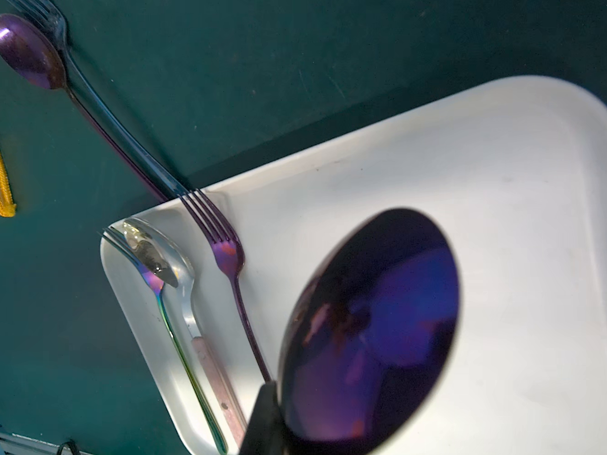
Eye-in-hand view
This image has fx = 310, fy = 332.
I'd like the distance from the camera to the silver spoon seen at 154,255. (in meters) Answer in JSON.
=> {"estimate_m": 0.204}
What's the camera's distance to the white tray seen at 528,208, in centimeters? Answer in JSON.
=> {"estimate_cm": 14.7}
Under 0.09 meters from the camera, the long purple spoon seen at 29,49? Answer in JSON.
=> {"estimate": false}
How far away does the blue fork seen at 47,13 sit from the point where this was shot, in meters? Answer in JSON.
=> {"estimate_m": 0.205}
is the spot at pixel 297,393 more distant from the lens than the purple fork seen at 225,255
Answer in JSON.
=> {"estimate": false}
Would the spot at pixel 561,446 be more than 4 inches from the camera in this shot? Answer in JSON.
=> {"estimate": true}
